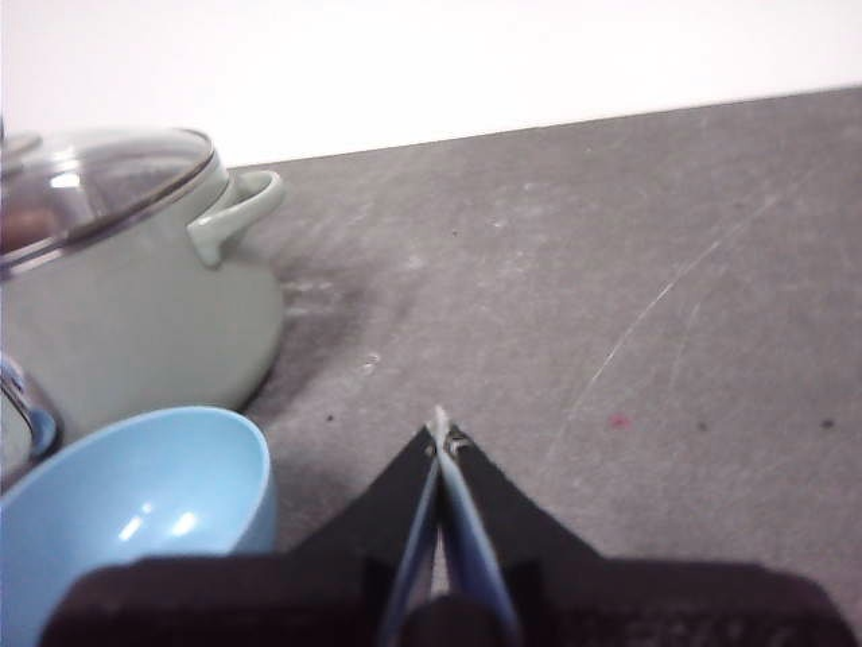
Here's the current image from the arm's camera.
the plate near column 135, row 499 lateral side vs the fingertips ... Left.
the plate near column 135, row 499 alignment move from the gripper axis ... Left by 14.3 centimetres, down by 10.9 centimetres.
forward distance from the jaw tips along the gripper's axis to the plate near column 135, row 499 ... 12.2 centimetres.
